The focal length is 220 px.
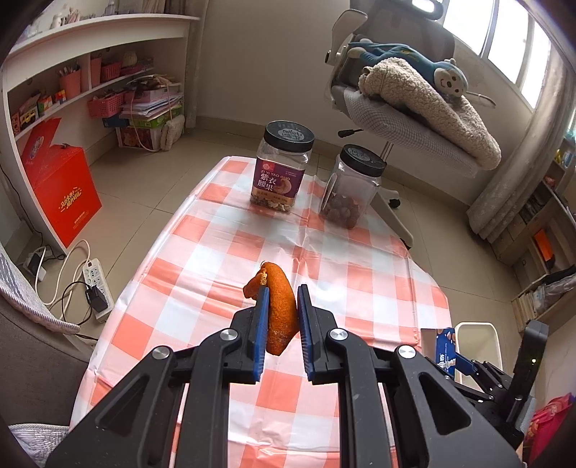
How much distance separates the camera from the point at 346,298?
0.36m

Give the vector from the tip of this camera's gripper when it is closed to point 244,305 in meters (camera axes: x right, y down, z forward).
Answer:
(-0.059, 0.066, 0.192)

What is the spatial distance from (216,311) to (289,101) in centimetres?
115.9

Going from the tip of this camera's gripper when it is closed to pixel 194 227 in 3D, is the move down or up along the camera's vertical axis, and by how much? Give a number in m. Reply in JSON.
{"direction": "up", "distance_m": 0.056}

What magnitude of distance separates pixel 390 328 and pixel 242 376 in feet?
1.19

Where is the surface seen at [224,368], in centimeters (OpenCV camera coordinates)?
(-1.9, 4.3, 6.2)

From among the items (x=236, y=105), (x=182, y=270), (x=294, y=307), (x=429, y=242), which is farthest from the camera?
(x=236, y=105)

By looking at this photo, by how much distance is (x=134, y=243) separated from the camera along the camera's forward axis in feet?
2.10

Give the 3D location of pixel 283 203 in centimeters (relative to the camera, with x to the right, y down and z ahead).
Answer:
(0.0, -7.2, 45.6)

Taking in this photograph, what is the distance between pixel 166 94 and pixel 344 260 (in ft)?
3.75

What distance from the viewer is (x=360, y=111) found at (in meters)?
0.43

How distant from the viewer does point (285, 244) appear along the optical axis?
41.3 centimetres

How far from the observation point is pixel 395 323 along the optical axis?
34.5 cm

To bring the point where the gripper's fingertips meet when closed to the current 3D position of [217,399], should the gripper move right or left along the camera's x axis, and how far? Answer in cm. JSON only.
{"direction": "left", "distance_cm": 1.7}

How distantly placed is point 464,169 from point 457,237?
33.70 inches

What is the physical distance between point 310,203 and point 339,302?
241 mm

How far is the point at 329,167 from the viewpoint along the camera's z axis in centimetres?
119.2

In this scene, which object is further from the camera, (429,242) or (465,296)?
(429,242)

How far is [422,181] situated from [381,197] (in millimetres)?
695

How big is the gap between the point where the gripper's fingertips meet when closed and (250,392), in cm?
20.4

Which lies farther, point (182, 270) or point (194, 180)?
point (194, 180)

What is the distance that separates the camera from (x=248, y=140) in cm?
122.6

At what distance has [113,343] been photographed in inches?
8.88

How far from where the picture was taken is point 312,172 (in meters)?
1.11

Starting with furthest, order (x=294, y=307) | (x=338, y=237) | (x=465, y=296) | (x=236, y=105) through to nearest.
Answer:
(x=236, y=105) > (x=465, y=296) > (x=338, y=237) > (x=294, y=307)

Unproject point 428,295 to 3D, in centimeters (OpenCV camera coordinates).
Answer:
(31.9, 12.4, 40.1)
